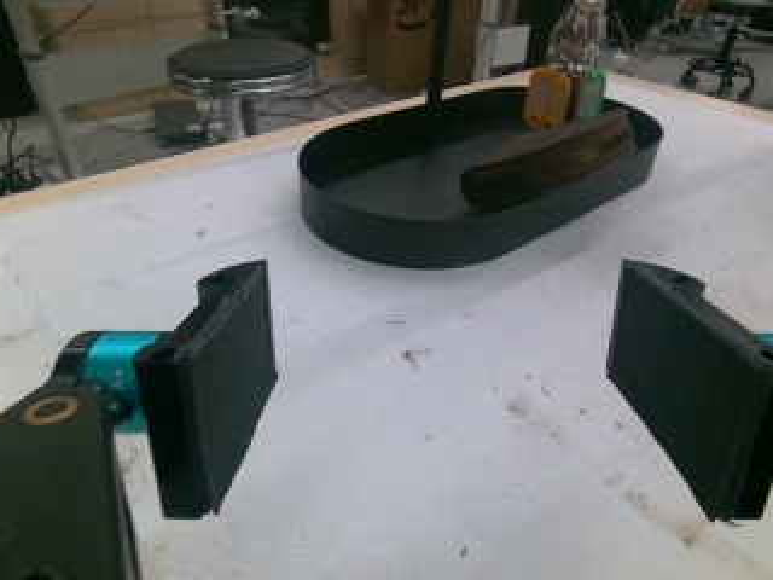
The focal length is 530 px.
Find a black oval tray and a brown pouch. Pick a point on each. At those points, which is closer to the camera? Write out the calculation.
Black oval tray: pixel (373, 175), depth ≈ 37.1 cm
Brown pouch: pixel (556, 153), depth ≈ 30.5 cm
Compare the depths: 30.5 < 37.1
Answer: brown pouch
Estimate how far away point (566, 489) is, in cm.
18.0
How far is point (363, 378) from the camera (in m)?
0.218
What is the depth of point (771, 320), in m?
0.258
